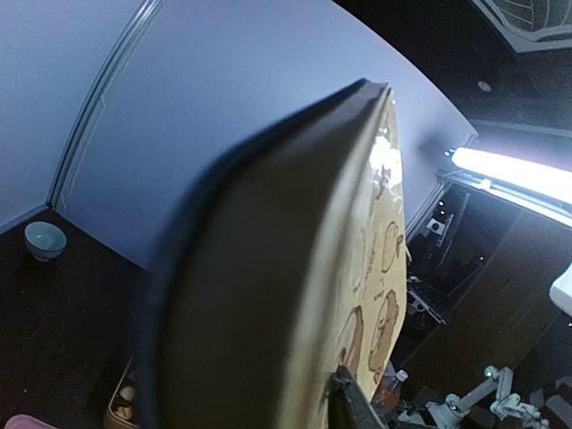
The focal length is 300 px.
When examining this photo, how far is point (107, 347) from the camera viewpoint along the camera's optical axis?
1.616ft

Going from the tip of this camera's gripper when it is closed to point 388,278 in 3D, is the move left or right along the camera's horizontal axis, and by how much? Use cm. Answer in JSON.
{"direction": "right", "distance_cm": 5.6}

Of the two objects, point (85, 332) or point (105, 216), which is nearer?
point (85, 332)

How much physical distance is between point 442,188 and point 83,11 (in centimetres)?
107.3

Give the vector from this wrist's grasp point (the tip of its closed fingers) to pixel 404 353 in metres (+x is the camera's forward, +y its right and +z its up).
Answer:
(2.841, 1.206, -1.362)

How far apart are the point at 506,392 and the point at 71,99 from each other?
1.483 metres

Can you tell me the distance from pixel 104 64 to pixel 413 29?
2455 mm

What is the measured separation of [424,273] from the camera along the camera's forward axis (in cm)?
88.9

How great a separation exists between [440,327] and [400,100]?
2.692 m

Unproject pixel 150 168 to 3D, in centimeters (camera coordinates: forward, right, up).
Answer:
(77.3, -40.3, 15.5)

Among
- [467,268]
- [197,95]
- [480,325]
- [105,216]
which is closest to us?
[197,95]

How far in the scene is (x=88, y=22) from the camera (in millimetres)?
460

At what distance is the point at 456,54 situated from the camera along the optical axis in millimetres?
2095

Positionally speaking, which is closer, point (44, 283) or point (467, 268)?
point (44, 283)

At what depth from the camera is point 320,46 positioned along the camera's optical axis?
0.714 metres

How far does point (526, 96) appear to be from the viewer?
1773 millimetres

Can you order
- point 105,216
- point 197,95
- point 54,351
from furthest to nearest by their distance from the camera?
point 105,216, point 197,95, point 54,351

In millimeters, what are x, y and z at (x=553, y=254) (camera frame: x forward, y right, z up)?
(2024, 2360, -277)

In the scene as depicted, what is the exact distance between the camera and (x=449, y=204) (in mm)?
870

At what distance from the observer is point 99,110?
69.9cm

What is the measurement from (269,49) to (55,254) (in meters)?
0.729

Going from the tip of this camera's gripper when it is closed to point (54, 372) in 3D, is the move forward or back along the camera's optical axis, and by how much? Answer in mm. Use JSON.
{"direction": "forward", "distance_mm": 270}

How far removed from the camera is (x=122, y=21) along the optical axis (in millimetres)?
579

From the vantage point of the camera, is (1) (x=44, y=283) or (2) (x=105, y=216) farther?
(2) (x=105, y=216)

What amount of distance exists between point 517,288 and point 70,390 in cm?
304.2

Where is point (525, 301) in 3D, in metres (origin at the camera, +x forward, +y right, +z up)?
(2.061, 2.054, -0.689)

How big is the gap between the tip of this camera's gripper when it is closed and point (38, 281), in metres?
0.682
